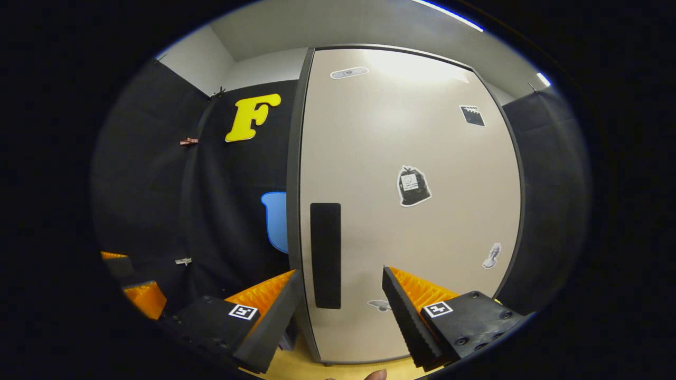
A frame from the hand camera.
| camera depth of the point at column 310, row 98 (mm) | 199 |
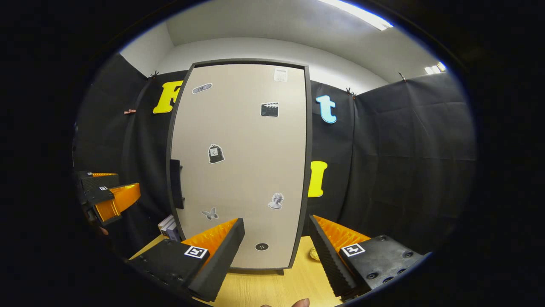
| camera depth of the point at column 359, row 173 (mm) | 900 |
